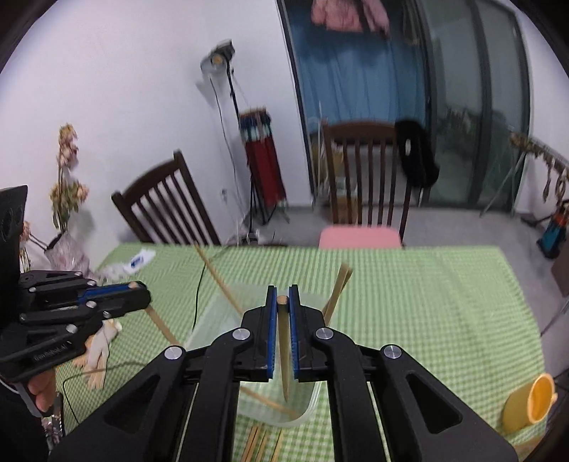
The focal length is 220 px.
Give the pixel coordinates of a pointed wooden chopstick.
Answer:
(283,355)

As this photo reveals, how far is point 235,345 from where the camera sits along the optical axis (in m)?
0.07

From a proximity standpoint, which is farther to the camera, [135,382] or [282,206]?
[282,206]

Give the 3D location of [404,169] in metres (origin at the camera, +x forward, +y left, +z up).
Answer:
(0.794, -0.514, 0.278)

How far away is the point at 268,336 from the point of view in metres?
0.08

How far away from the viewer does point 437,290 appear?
0.36 m

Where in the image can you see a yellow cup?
(530, 402)

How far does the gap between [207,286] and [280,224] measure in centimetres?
148.1

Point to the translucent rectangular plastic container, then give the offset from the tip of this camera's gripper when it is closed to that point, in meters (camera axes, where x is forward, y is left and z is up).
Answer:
[213,320], offset (0.115, 0.085, -0.067)

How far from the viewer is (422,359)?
0.27 meters

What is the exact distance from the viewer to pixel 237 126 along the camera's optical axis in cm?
147.3

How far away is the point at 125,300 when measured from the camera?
118 millimetres

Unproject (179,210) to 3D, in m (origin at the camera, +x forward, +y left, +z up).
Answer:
(0.899, 0.459, 0.111)

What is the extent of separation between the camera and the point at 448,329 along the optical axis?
0.953ft

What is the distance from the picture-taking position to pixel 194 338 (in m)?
0.21

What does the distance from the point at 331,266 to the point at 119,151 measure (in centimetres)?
98.0

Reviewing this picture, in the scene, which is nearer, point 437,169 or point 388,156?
point 437,169

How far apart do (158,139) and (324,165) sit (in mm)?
1586

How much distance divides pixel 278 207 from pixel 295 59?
1393 millimetres

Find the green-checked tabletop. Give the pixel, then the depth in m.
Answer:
[427,302], 0.350 m

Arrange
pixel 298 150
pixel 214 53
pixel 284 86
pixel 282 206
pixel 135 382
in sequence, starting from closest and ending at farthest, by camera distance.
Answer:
pixel 135 382 → pixel 214 53 → pixel 284 86 → pixel 298 150 → pixel 282 206
